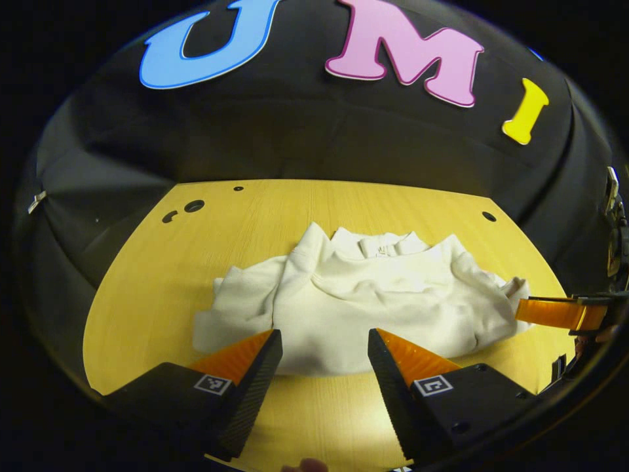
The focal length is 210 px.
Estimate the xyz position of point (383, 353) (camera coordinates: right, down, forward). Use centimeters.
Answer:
(3.9, 7.6, 9.8)

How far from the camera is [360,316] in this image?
0.792 ft

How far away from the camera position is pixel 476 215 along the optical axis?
18.73 inches

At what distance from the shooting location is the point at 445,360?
77mm

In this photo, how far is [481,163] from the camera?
0.444 metres

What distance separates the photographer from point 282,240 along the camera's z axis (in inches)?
15.13

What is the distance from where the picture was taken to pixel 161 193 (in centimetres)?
51.2

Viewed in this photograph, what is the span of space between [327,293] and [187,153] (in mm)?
489

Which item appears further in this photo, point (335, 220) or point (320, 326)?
point (335, 220)

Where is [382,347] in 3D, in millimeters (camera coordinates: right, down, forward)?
(40, 77, 106)

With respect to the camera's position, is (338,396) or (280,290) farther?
(280,290)

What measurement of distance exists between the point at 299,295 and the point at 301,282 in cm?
2.2

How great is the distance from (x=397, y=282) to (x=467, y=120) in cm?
47.9

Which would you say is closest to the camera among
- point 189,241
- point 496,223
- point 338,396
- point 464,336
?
point 338,396

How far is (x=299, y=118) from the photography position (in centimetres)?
37.5

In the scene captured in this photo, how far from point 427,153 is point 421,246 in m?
0.301

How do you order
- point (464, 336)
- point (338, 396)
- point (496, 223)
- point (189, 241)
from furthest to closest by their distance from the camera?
point (496, 223) > point (189, 241) > point (464, 336) > point (338, 396)

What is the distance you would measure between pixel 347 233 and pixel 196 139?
0.422 meters

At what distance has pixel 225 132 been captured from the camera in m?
0.383

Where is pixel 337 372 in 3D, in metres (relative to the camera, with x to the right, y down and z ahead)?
(0.023, 0.167, 0.182)

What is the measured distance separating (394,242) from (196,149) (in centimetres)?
50.3

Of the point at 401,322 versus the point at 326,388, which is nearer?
the point at 326,388

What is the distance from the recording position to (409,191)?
54.7 centimetres
